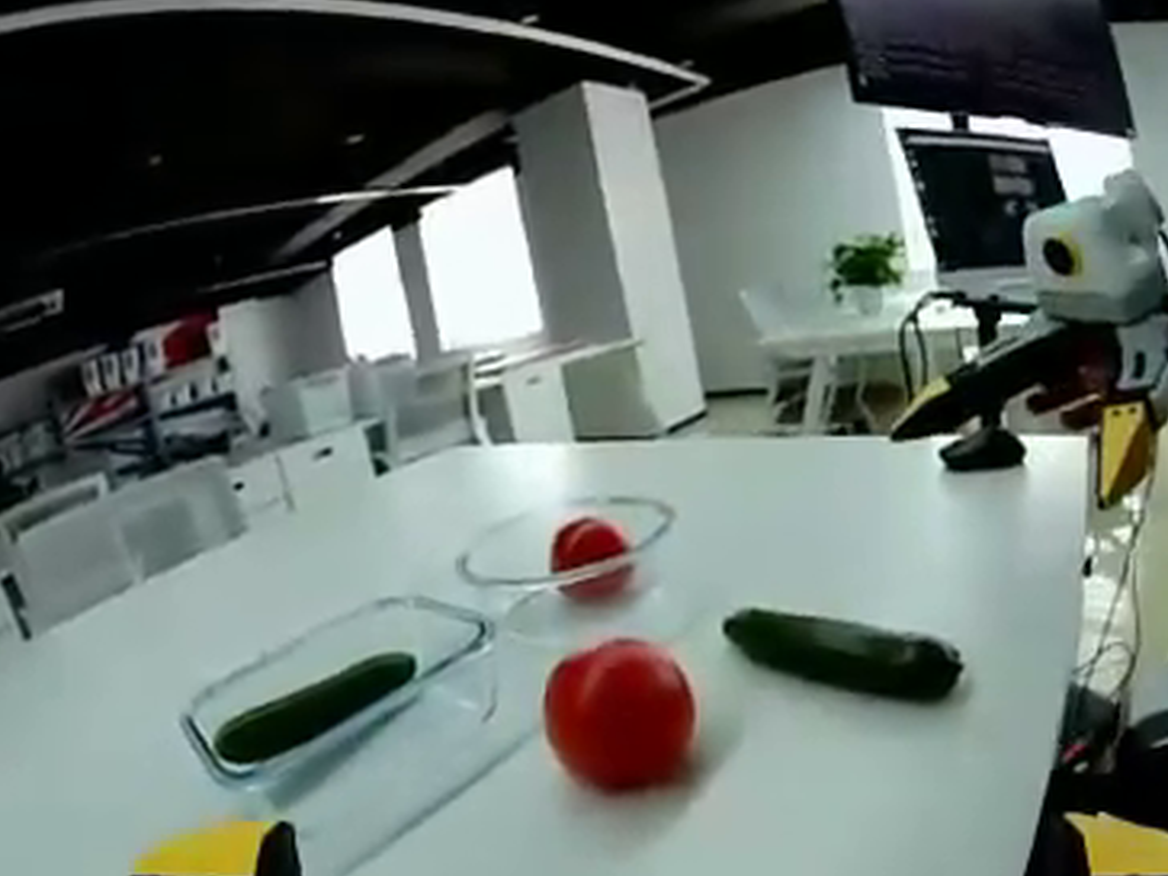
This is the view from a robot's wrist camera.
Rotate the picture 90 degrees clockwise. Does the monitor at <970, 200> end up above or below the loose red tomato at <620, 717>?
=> Below
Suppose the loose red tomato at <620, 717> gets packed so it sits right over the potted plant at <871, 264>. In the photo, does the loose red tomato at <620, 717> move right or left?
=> Right
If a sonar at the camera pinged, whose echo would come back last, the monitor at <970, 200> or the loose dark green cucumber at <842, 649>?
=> The monitor
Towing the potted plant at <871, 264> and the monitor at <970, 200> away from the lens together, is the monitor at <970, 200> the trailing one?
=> Yes
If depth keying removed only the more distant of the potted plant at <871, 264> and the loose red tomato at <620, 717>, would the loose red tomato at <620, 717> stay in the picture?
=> Yes
